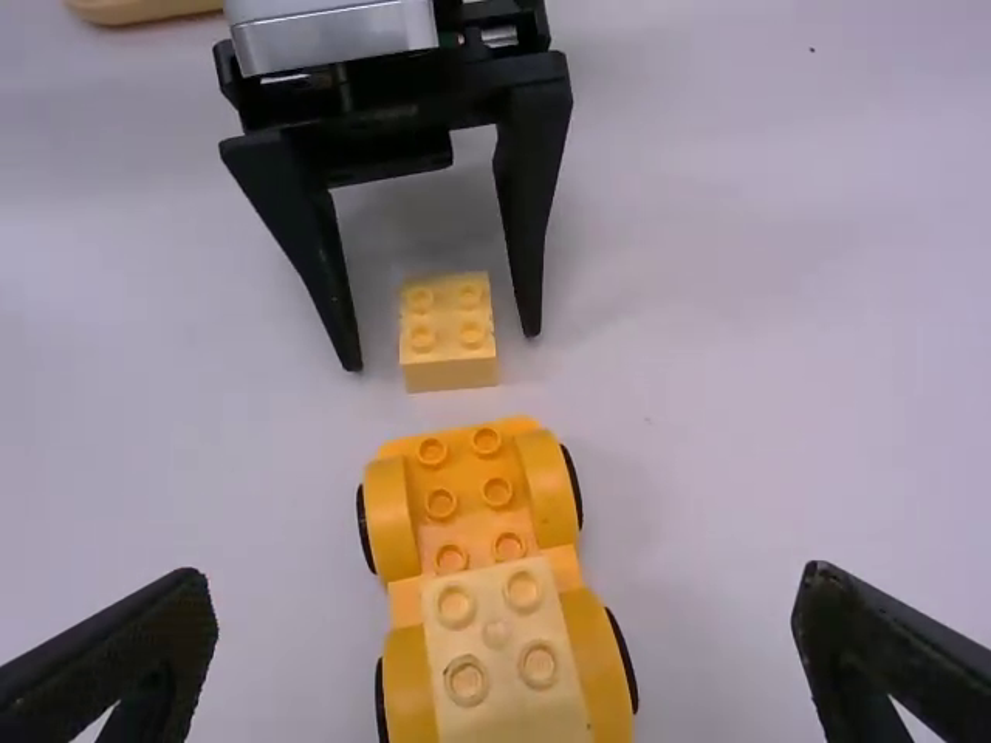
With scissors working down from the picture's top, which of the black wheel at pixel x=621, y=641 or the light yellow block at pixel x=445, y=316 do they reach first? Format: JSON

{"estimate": "the light yellow block"}

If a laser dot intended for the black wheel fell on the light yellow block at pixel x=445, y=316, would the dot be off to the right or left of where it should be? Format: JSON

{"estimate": "left"}

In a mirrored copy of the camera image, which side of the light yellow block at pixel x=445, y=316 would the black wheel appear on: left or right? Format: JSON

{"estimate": "left"}

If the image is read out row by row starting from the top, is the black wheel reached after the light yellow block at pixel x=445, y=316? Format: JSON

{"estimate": "yes"}

